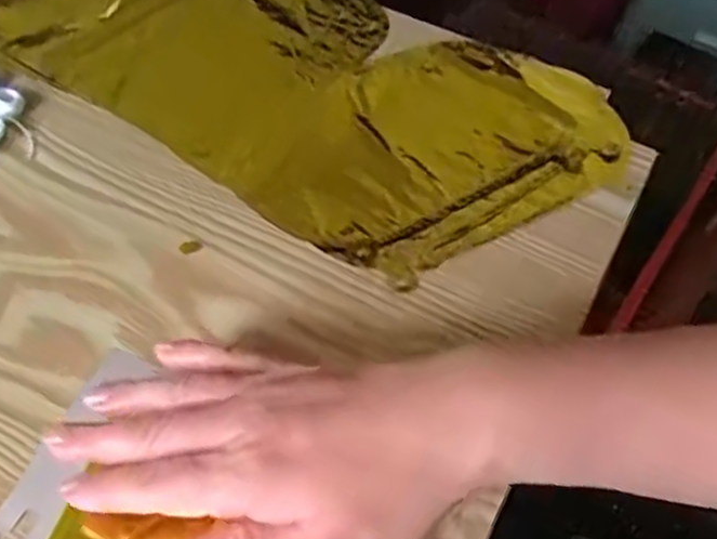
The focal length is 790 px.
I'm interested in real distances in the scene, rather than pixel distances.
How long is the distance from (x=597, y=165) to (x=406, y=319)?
0.555 ft

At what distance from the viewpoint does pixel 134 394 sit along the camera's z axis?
321 millimetres

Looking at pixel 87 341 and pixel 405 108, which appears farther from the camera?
pixel 405 108

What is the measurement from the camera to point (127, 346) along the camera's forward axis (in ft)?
1.230

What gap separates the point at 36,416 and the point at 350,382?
157 millimetres

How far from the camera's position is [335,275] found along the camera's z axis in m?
0.413

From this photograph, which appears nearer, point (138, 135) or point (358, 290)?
point (358, 290)

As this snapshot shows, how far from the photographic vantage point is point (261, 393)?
29.9cm

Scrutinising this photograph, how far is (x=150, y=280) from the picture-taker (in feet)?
1.316

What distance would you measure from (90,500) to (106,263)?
5.76 inches

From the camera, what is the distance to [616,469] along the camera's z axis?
29.9 centimetres

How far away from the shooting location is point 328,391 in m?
0.287

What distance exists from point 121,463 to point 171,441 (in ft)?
0.080

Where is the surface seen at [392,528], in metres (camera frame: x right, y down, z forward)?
(0.011, 0.088, 0.270)

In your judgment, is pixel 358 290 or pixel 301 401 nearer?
pixel 301 401

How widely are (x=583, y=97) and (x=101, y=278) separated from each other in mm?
321

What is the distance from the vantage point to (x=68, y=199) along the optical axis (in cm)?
43.1

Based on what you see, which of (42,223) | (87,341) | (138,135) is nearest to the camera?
(87,341)

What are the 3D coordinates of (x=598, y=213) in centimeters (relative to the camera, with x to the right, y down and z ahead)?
(13.6, -3.1, 45.3)

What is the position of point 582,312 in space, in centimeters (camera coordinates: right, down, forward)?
(11.5, 2.2, 41.2)

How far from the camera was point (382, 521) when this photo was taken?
10.56 inches

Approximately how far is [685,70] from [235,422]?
59.39 inches

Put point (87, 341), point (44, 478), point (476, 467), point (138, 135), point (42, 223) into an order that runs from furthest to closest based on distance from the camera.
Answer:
1. point (138, 135)
2. point (42, 223)
3. point (87, 341)
4. point (44, 478)
5. point (476, 467)
